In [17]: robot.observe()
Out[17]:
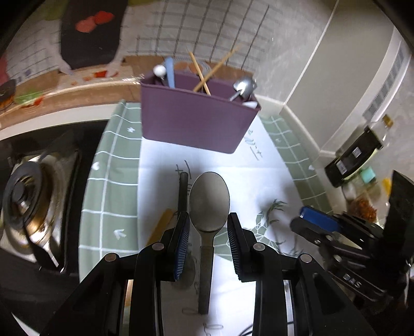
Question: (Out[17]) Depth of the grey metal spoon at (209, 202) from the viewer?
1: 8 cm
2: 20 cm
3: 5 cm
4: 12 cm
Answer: 4

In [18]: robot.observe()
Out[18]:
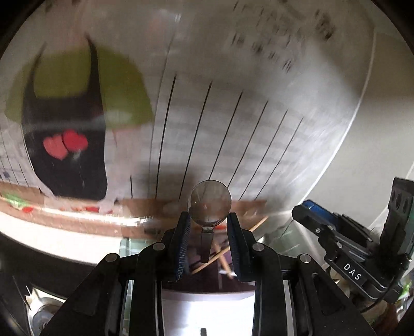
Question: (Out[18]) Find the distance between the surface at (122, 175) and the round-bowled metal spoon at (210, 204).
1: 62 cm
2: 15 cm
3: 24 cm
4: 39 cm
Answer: 2

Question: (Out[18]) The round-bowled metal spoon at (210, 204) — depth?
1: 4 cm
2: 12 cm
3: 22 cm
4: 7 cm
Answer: 2

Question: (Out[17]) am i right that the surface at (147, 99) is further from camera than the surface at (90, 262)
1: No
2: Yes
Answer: 2

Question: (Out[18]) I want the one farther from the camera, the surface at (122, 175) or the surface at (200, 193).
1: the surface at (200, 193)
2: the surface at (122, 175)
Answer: 2

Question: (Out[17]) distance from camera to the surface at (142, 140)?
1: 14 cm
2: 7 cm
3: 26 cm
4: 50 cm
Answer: 3

